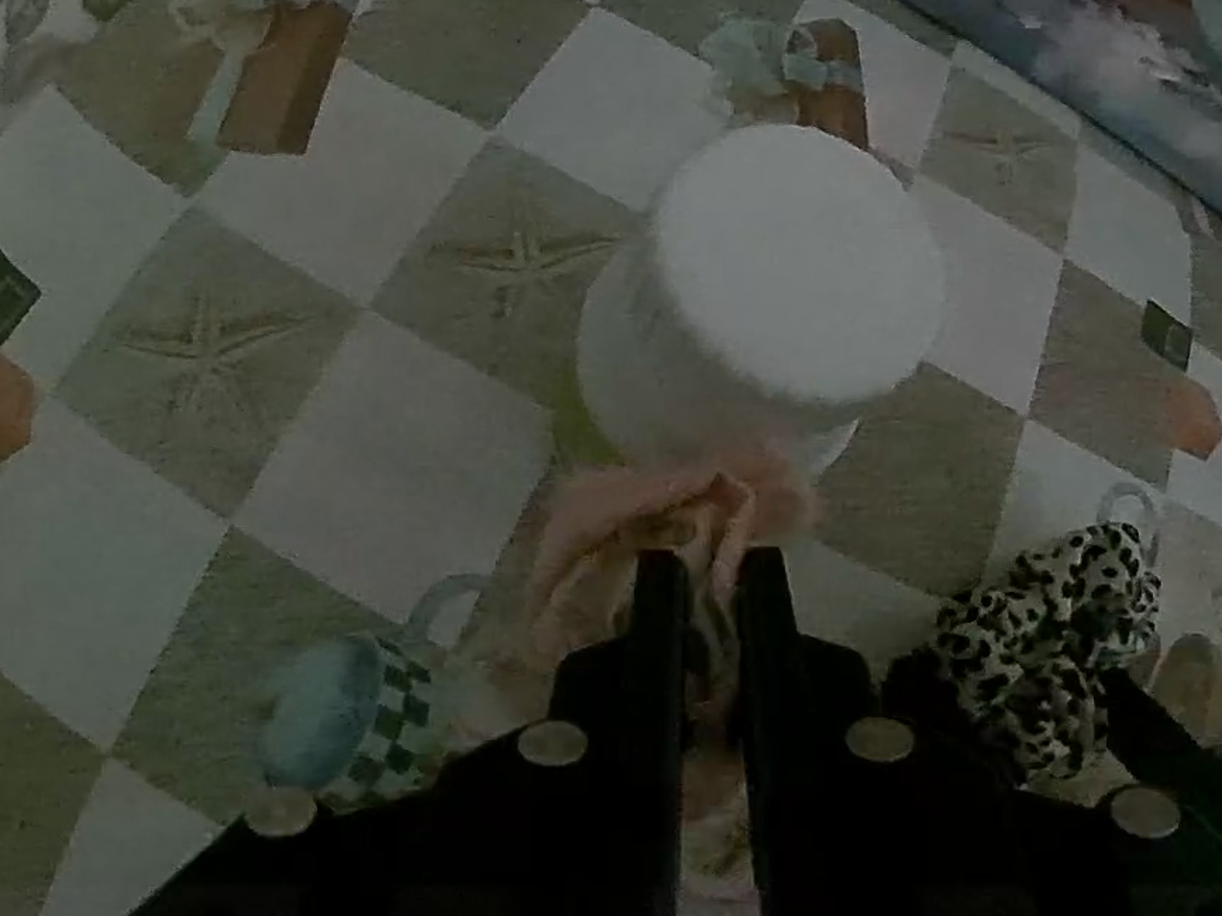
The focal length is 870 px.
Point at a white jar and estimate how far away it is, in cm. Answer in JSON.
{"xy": [774, 298], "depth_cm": 13.2}
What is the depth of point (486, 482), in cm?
21.2
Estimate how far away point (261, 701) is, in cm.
17.5
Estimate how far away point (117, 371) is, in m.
0.190
